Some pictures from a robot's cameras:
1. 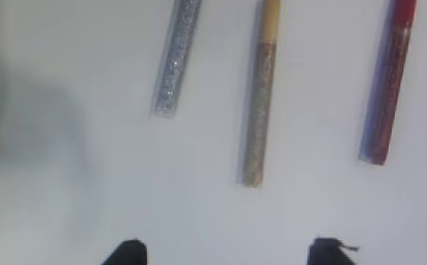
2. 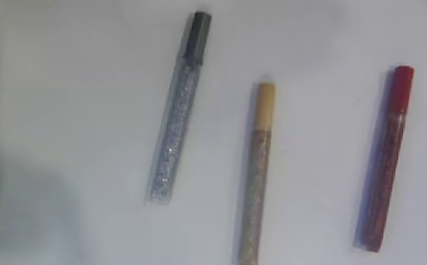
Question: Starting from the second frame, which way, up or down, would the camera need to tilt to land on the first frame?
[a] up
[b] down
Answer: [b] down

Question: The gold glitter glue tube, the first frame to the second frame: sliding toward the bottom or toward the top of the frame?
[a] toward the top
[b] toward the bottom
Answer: [b] toward the bottom

